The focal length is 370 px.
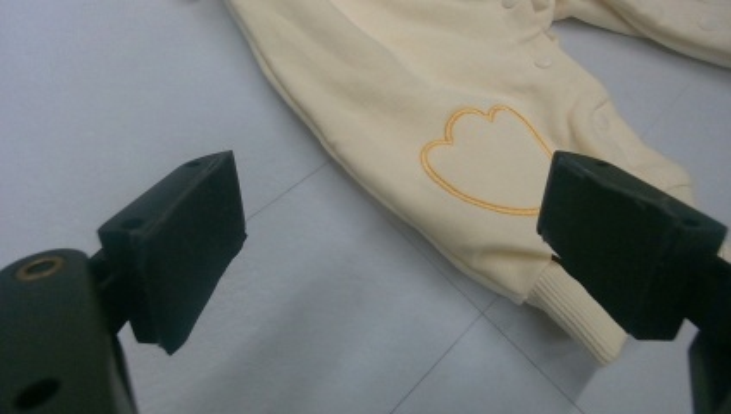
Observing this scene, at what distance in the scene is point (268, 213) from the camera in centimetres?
15.7

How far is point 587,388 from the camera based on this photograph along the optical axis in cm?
13.3

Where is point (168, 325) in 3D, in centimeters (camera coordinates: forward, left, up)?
(6.9, 3.6, -2.2)

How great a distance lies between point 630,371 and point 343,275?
0.366ft

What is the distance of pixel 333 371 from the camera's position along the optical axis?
0.13m

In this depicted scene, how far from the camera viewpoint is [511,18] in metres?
0.20

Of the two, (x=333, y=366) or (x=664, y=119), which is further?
(x=664, y=119)

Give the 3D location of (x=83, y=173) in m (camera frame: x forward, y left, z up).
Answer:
(0.160, 0.121, 0.014)

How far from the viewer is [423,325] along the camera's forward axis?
5.51 inches

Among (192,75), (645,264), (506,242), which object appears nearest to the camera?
(645,264)

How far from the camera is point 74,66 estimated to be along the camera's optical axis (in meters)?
0.19

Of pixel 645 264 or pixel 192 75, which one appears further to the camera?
pixel 192 75

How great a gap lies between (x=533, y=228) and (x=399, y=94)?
3.13 inches

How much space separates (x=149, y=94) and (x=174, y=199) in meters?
0.14

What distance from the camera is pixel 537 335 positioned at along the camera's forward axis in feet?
0.46

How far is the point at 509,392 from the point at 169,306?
0.12 m

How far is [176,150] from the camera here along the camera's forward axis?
0.553 ft

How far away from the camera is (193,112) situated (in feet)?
0.59

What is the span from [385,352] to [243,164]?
0.327ft

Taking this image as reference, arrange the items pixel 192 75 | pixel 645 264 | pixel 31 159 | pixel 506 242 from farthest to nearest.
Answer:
pixel 192 75, pixel 31 159, pixel 506 242, pixel 645 264

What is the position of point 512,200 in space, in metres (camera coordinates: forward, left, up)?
(0.145, -0.058, 0.002)

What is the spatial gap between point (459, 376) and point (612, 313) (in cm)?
7.1

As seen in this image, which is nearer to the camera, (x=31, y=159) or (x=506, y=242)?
(x=506, y=242)
